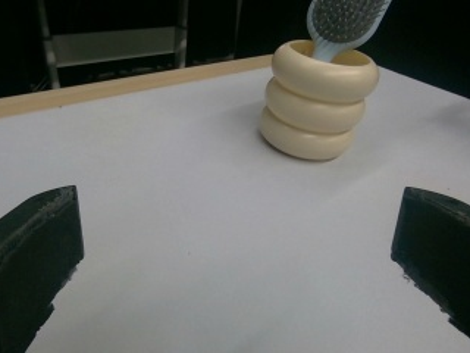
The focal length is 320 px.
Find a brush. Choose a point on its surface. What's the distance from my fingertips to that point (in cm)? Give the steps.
Where the fingertips would meet: pixel (235, 197), depth ≈ 11.4 cm
Brush: pixel (344, 21), depth ≈ 29.2 cm
Forward = object depth - fingertip depth = 29.2 - 11.4 = 17.8 cm
Right of the fingertips ≈ 11.6 cm
Down from the fingertips ≈ -15.1 cm
Total distance = sqrt(forward^2 + right^2 + down^2) = sqrt(17.8^2 + 11.6^2 + (-15.1)^2) = 26.1 cm
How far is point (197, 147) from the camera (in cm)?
33.3
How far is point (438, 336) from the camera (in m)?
0.199
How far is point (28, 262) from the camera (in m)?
0.062
